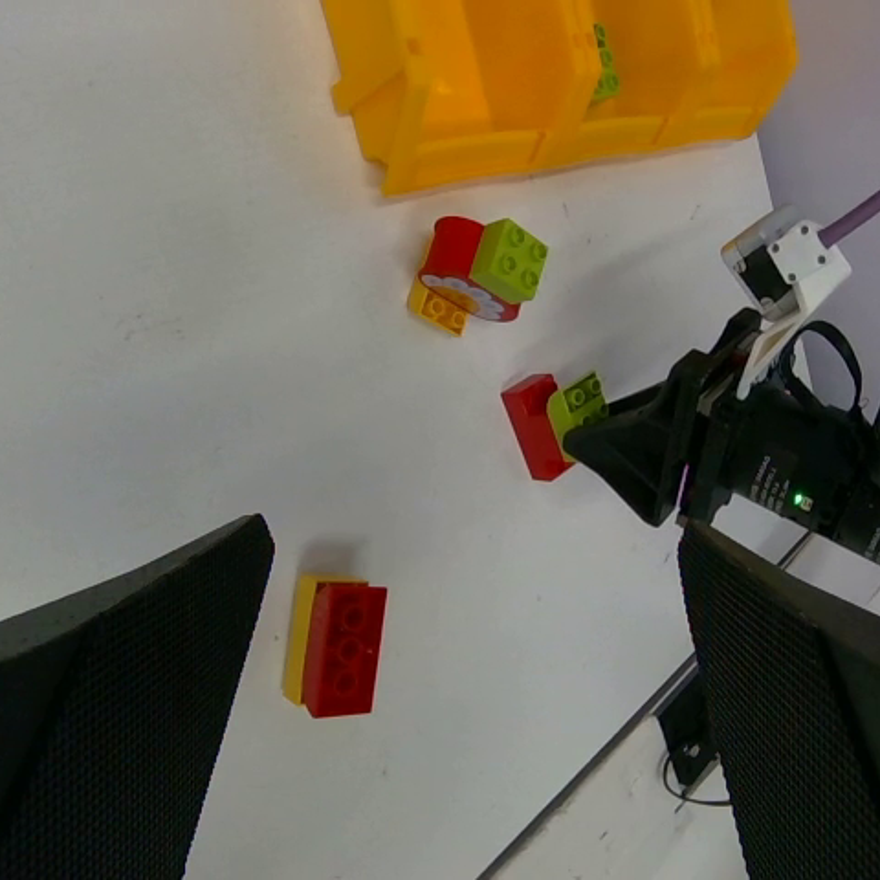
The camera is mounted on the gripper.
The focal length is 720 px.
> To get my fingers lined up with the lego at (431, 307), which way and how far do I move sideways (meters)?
left: 0.036 m
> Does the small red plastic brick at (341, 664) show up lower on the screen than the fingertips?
yes
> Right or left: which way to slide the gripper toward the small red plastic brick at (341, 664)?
left
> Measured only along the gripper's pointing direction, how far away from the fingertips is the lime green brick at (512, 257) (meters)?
about 0.228 m
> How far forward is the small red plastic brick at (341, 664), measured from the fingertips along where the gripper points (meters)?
about 0.058 m
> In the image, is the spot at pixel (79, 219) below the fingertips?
no
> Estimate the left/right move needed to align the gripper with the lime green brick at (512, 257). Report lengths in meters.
right: 0.009 m
